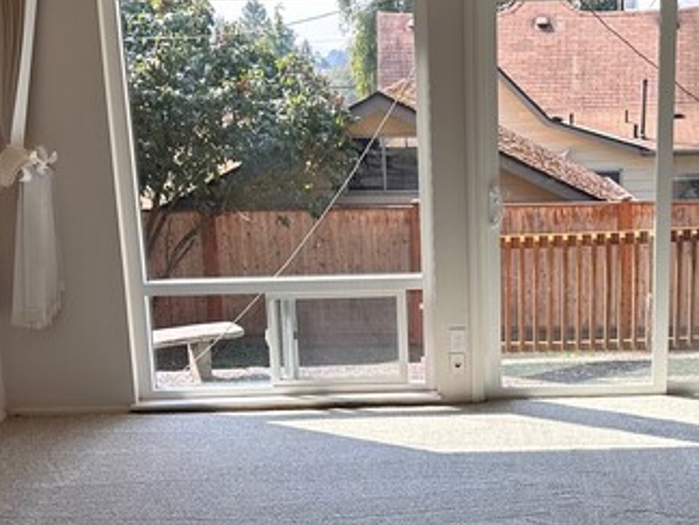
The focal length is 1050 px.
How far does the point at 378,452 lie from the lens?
428 centimetres

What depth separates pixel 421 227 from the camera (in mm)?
4923

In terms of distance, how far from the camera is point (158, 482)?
408 centimetres

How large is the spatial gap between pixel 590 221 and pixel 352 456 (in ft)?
5.18

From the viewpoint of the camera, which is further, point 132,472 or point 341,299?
point 341,299

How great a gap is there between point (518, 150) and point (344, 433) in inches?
58.9

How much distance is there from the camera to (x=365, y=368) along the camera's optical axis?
5.08 m

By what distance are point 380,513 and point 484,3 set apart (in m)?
2.31

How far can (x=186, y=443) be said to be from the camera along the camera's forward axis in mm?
4534

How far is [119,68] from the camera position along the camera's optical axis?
4903 mm

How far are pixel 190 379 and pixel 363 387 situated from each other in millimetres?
825

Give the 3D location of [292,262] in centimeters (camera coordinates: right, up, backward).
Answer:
(-25, -1, -500)

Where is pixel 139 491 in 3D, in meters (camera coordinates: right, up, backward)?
(-0.77, -0.85, -4.00)

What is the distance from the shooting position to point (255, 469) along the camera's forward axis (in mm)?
4156

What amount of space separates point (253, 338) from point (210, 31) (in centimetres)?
141

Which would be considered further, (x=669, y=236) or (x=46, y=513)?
(x=669, y=236)

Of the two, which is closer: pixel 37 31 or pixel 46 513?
pixel 46 513

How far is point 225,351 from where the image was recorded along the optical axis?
5.13 m

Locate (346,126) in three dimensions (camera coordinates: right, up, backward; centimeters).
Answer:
(0, 61, -489)

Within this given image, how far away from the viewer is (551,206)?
4.83m

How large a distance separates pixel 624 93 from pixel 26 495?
3.01 meters
